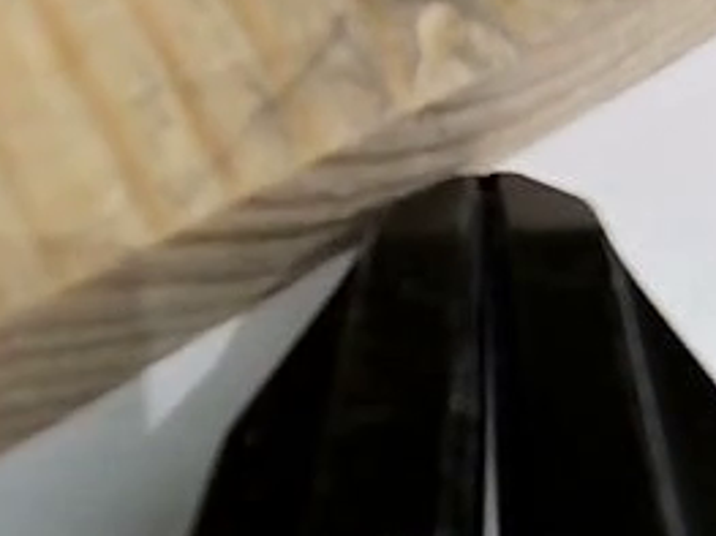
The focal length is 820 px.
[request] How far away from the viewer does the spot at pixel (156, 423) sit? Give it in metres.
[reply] 0.094
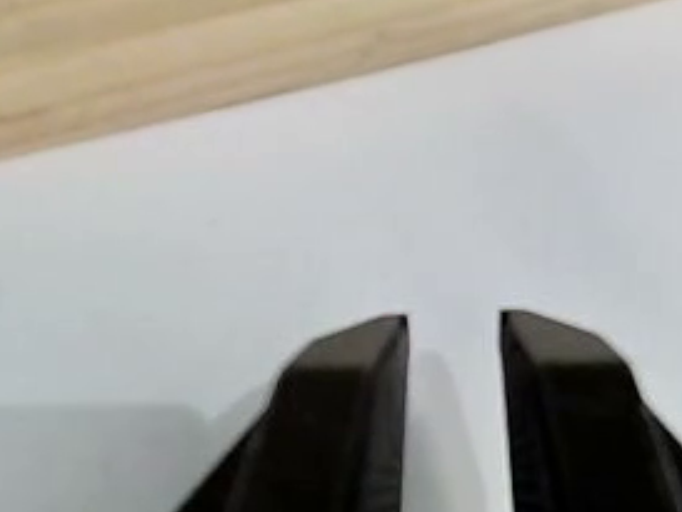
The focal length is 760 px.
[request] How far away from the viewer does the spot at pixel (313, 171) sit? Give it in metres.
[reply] 0.141
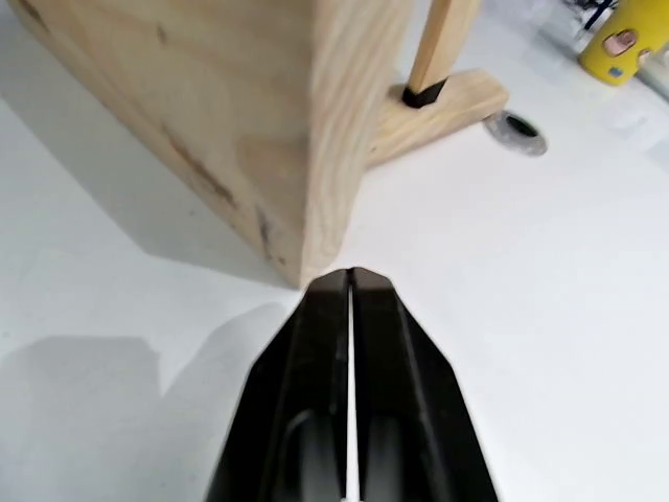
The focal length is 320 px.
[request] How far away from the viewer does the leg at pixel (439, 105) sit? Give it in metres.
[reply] 0.216
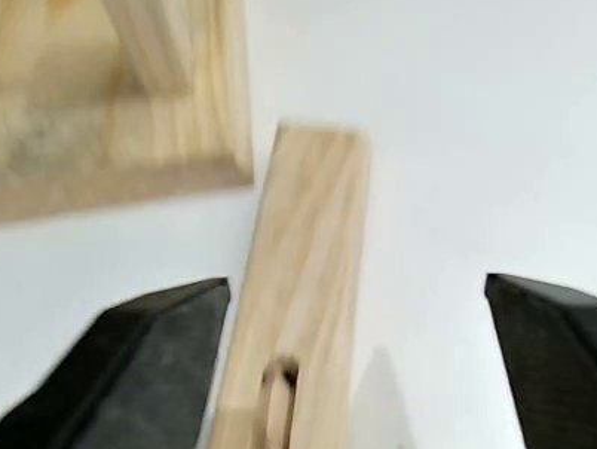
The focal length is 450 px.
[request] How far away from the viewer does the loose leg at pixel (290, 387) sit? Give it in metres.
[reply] 0.123
